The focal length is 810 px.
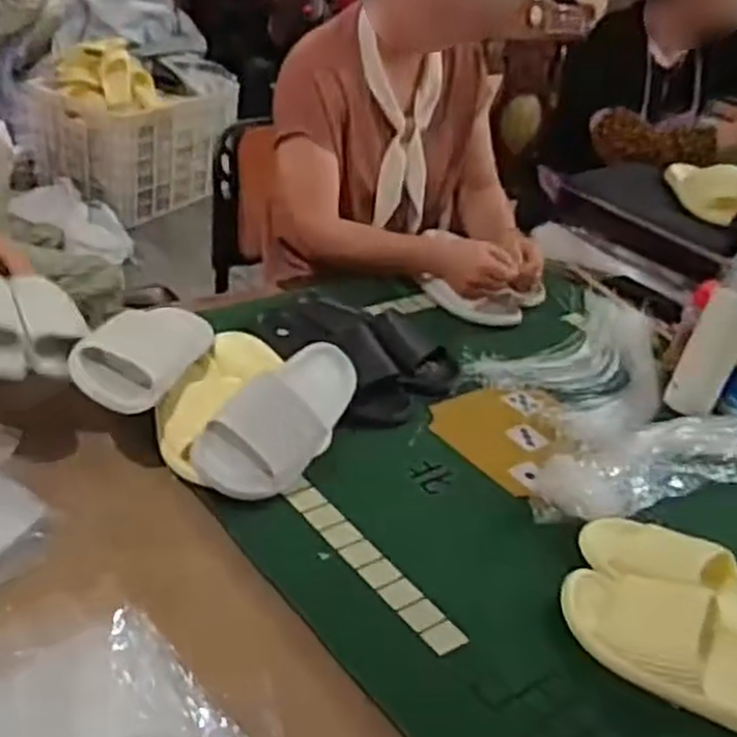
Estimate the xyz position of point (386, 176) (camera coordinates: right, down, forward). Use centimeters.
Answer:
(2.3, -32.8, 146.6)

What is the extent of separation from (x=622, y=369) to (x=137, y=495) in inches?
29.74

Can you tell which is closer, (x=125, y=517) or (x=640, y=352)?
(x=125, y=517)

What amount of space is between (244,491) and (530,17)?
1.91m

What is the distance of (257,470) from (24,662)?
0.31 m

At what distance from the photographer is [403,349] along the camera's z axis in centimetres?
113.2

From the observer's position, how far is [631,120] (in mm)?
1832

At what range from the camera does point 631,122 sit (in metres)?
1.83

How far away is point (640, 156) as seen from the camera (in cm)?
185.3

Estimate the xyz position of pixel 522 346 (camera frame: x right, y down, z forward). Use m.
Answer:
(0.255, -0.030, 1.423)

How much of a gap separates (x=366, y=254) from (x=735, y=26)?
1.21m

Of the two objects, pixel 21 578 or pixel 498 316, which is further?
pixel 498 316

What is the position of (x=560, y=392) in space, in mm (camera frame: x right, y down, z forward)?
(261, 39, 1167)

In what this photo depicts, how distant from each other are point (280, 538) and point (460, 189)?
3.140ft

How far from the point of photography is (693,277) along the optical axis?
1485 millimetres

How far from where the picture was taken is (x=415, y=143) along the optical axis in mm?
1467

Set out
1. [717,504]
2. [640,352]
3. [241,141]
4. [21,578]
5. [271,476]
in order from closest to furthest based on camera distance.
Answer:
[21,578] → [271,476] → [717,504] → [640,352] → [241,141]

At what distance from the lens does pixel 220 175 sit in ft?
5.33

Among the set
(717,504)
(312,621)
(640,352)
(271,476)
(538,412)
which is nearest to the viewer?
(312,621)

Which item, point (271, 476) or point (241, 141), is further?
point (241, 141)

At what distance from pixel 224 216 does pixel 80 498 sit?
3.168 ft

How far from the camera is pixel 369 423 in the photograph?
1.01 m

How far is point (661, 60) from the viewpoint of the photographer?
1.92 m
